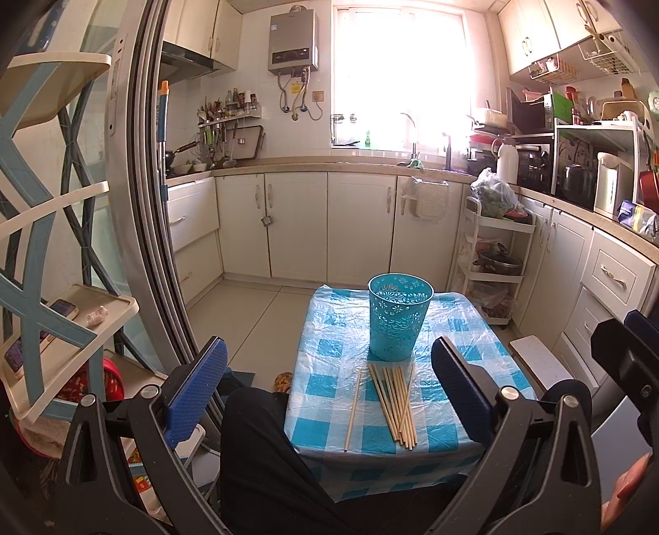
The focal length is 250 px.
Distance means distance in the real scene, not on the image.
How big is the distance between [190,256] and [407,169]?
4.185 feet

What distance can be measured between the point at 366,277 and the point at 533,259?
96.4cm

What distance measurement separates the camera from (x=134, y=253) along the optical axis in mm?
321

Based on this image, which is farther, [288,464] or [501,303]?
[501,303]

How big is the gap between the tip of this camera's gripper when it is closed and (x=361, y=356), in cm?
43.2

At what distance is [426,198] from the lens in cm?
111.2

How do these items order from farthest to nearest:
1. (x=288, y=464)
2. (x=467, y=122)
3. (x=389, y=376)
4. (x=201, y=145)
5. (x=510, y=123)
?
(x=201, y=145), (x=467, y=122), (x=510, y=123), (x=389, y=376), (x=288, y=464)

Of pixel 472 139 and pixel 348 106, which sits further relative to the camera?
pixel 348 106

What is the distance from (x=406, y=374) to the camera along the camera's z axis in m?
0.471

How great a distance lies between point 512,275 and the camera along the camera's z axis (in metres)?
1.042

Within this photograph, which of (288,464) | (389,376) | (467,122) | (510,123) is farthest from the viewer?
(467,122)

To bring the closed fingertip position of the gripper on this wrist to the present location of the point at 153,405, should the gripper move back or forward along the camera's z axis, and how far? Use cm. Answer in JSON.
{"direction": "back", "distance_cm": 7.3}

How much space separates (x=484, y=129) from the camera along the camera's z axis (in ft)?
3.971

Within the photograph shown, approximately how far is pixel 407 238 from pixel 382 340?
95.6 cm

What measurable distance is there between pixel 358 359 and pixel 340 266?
99.8 centimetres

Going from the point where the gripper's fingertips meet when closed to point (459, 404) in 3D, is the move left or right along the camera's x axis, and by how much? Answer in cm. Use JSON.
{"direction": "right", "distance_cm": 5.0}

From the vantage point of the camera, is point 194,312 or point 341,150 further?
point 341,150

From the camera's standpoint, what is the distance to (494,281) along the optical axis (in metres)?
1.165

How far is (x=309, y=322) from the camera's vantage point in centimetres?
63.4

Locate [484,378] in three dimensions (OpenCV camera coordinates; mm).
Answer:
(57, 40, 73)

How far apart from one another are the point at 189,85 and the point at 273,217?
1.476 m

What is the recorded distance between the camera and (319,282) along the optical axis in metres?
1.570

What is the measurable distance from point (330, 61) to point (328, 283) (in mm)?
1632

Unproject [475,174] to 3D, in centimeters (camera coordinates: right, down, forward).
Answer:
(100.5, -63.0, 142.7)

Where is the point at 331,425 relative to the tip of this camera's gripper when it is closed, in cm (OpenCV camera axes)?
(0.6, 22.7, 23.1)

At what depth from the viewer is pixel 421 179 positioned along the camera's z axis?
1.127 metres

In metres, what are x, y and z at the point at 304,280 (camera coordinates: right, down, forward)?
(-0.147, 0.082, 1.586)
